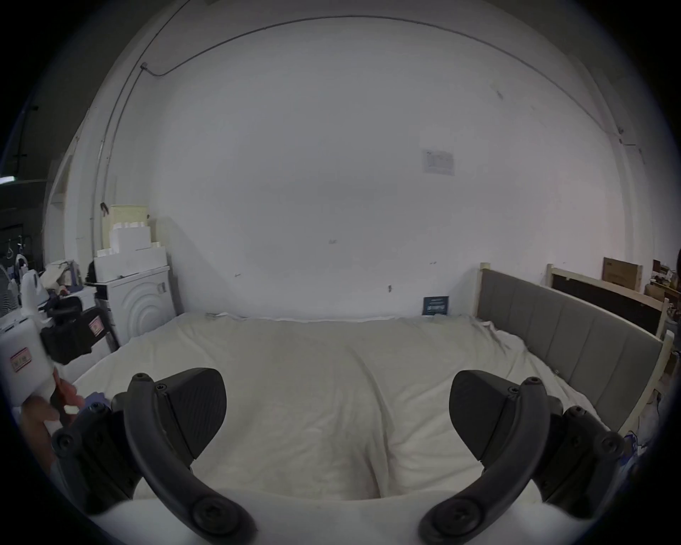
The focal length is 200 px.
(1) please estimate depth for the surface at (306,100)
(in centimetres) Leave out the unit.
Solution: 101.1
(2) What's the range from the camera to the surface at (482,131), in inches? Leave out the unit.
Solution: 38.1
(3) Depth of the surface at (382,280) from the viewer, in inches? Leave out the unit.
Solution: 47.1
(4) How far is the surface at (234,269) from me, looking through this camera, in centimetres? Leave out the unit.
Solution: 123.8
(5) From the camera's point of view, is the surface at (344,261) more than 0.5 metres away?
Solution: Yep
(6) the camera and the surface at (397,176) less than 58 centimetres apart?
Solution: Nope
